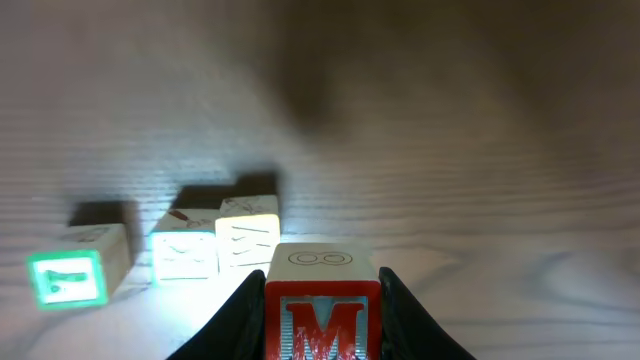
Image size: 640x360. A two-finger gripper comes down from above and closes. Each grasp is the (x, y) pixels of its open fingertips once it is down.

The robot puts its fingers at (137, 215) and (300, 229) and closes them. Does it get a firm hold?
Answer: Yes

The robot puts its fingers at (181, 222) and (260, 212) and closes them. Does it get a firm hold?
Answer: No

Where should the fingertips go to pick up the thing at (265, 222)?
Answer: [[218, 175], [228, 284]]

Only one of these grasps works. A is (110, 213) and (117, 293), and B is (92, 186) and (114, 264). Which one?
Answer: A

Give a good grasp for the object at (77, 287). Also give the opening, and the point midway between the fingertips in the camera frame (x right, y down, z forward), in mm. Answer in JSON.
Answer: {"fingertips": [[72, 185], [115, 316]], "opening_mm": 77, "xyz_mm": [-117, 40, 169]}

